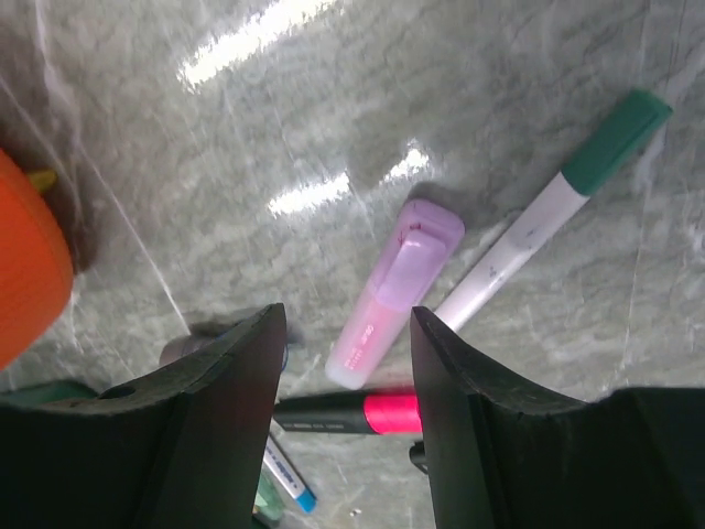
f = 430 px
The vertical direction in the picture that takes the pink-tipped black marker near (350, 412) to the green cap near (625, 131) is up.
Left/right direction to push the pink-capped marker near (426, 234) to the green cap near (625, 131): right.
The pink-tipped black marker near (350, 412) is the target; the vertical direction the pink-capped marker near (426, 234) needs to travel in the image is down.
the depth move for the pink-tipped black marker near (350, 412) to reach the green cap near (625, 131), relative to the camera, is closer
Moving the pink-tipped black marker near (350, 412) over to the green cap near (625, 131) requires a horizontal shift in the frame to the right.
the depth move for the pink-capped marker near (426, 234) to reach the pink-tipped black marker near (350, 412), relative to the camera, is farther
